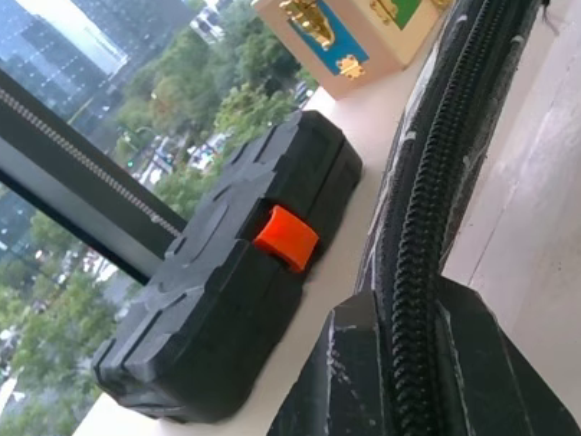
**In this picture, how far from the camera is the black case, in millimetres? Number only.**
295

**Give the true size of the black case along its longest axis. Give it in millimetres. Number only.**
208

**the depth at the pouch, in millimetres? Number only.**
76

